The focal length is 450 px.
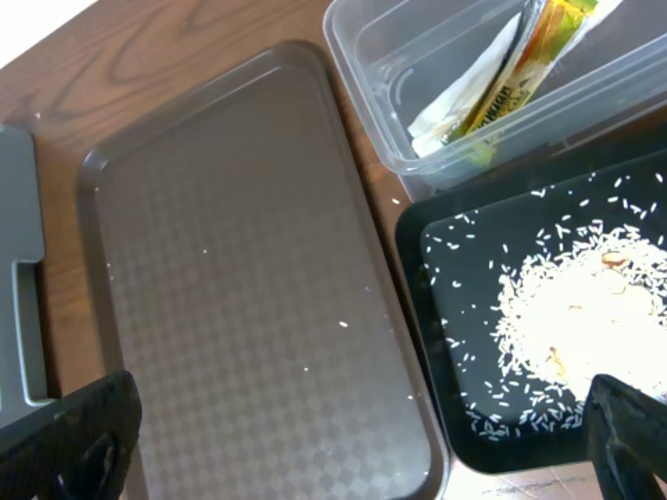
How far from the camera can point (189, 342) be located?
0.42 metres

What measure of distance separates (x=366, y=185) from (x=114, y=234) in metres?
0.27

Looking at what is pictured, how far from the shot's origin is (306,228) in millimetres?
389

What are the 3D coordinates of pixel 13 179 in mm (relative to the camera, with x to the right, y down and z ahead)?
(-350, -77, 507)

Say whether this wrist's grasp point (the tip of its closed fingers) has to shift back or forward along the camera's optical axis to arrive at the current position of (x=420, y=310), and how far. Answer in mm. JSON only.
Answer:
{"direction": "forward", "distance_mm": 244}

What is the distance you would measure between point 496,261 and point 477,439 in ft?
0.42

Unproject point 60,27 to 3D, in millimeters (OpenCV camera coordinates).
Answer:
(-325, -266, 548)

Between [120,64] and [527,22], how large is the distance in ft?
1.38

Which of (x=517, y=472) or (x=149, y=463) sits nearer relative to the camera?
(x=517, y=472)

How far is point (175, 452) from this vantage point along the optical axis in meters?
0.41

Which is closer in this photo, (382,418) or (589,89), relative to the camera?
(589,89)

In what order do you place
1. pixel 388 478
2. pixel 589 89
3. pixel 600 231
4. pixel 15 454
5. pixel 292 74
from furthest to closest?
pixel 292 74 → pixel 388 478 → pixel 600 231 → pixel 589 89 → pixel 15 454

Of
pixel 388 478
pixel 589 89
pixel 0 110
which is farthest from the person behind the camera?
pixel 0 110

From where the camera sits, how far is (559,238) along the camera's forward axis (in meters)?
0.31

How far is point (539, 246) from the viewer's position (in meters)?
0.32

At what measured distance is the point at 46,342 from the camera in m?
0.50

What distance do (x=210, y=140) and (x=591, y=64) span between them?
1.078ft

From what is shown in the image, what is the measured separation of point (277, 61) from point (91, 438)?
1.283ft

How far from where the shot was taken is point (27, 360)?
1.516 feet

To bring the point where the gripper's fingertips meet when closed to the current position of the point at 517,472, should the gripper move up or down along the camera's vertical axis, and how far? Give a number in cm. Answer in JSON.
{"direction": "down", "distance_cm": 12.1}

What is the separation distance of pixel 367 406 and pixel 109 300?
28.7 cm

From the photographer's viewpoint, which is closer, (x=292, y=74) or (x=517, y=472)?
(x=517, y=472)

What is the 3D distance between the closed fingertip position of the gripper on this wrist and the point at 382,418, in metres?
0.27

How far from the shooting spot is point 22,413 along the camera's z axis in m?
0.44

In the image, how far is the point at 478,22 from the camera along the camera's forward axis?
0.34 metres

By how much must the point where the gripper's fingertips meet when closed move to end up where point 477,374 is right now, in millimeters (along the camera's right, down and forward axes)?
(100, 56, 228)

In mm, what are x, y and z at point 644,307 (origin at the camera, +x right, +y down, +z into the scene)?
(205, 38, 286)
